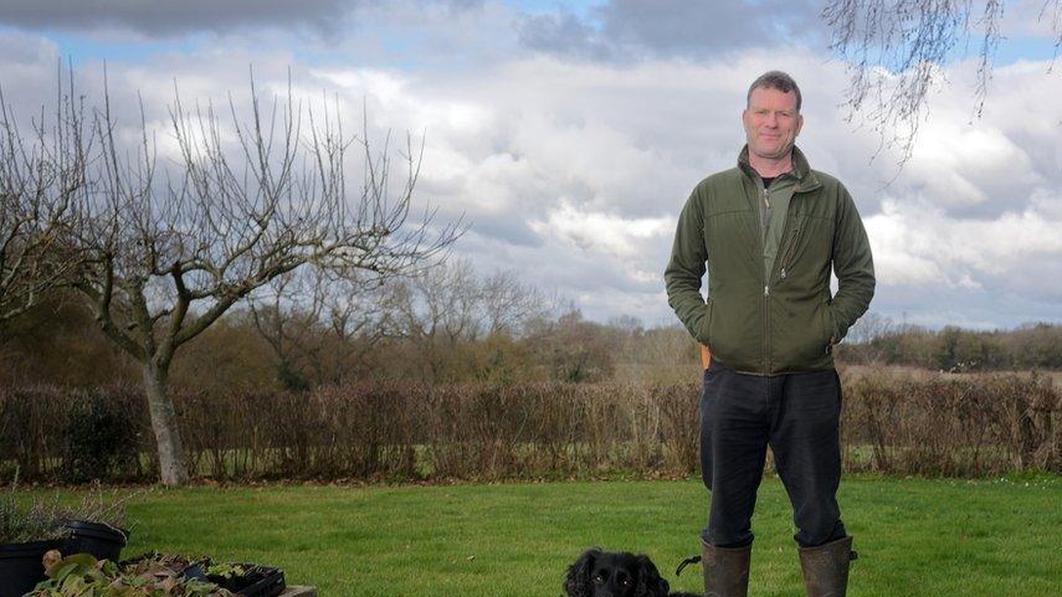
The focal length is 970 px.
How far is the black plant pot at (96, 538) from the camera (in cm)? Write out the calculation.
Edges: (64, 529), (126, 545)
Real span ≈ 32.8 cm
Span in pixels = √((126 - 64)² + (545 - 529)²) = 64 px
Depth = focal length · real span / span in pixels = 970 · 32.8 / 64 = 497.1 cm
